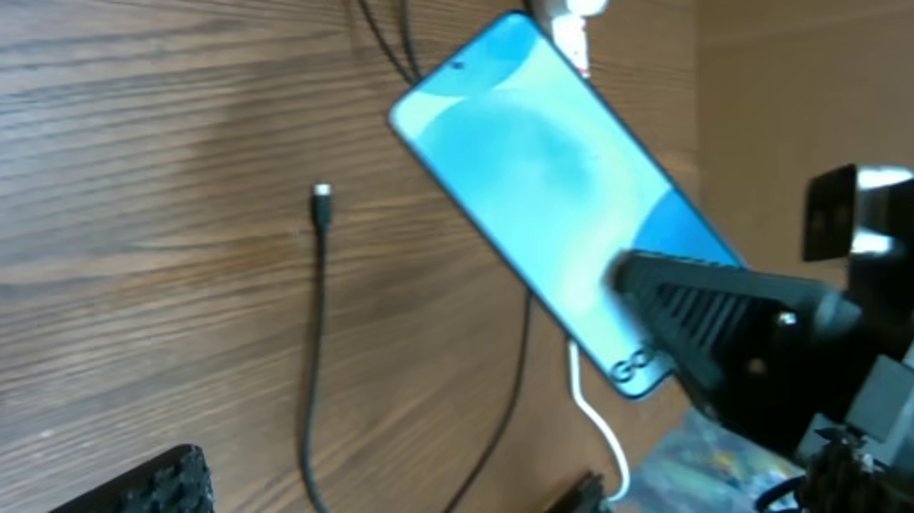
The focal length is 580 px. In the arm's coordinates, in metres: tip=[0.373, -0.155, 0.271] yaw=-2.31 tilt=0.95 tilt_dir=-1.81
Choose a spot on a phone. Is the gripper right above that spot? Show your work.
Phone: at (524, 146)
Where the gripper would land: (32, 316)
Error right in the image: about 0.126 m
Error up in the image: about 0.078 m
Image right, in the arm's axes = (cos(yaw), sin(yaw)) = (cos(-2.31), sin(-2.31)) = (-0.674, -0.739)
Image up, in the arm's axes = (-sin(yaw), cos(yaw)) = (0.739, -0.674)
Move = error right * image right + error up * image up = 0.126 * (-0.674, -0.739) + 0.078 * (0.739, -0.674) = (-0.027, -0.146) m
Goal = tip + move = (0.373, -0.155) + (-0.027, -0.146) = (0.346, -0.301) m
Distance to move = sqrt((-0.027)^2 + (-0.146)^2) = 0.148 m
Lined up (within 0.02 m)? 0.148 >= 0.02, so no
